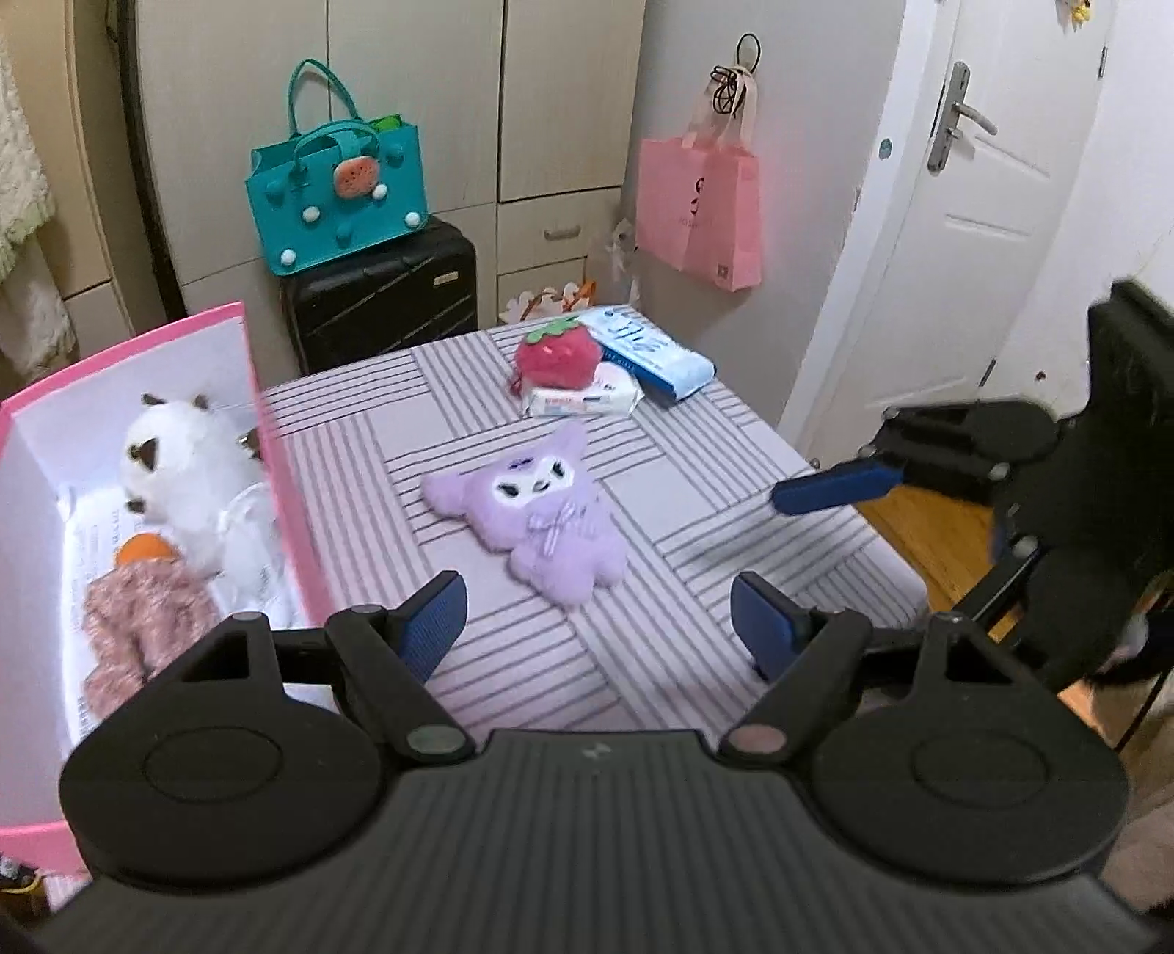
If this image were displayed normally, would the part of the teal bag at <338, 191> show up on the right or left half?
left

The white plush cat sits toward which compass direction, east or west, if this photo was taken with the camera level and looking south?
east

